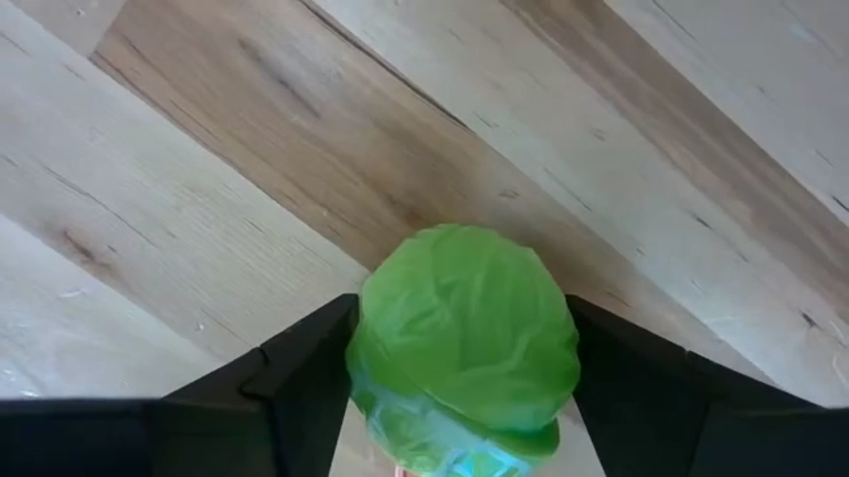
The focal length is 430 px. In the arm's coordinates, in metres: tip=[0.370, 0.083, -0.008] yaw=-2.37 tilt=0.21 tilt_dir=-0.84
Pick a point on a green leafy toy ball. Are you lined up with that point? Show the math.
Green leafy toy ball: at (462, 347)
Spot straight below the gripper: (467, 317)
Error right in the picture: about -0.004 m
Error up in the picture: about 0.003 m
Picture right, in the arm's axes = (cos(yaw), sin(yaw)) = (cos(-2.37), sin(-2.37)) = (-0.717, -0.697)
Picture up, in the arm's axes = (-sin(yaw), cos(yaw)) = (0.697, -0.717)
Move = error right * picture right + error up * picture up = -0.004 * (-0.717, -0.697) + 0.003 * (0.697, -0.717) = (0.005, 0.001) m
Goal = tip + move = (0.370, 0.083) + (0.005, 0.001) = (0.375, 0.084) m
Length of the move = sqrt(0.005^2 + 0.001^2) = 0.005 m
Lined up (within 0.02 m)? 0.005 < 0.02, so yes
